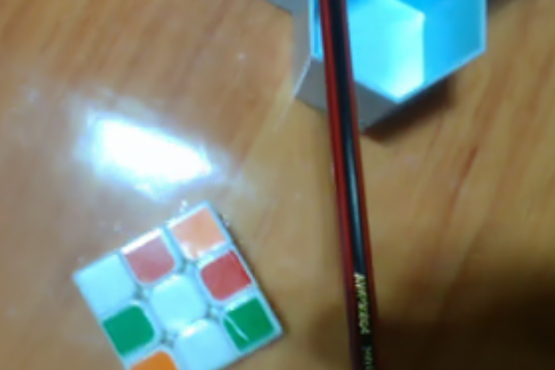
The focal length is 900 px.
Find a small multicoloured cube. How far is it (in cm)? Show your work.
Pixel: (174, 295)
Edges: (111, 342), (246, 265)
Apparent span = √((246 - 111)² + (342 - 265)²) = 155 px
Physical span ≈ 5.4 cm
Distance = focal length × physical span / apparent span = 900 × 5.4 / 155 = 31.4 cm
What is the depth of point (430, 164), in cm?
36.7
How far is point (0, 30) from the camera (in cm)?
36.7
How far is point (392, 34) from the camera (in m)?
0.363
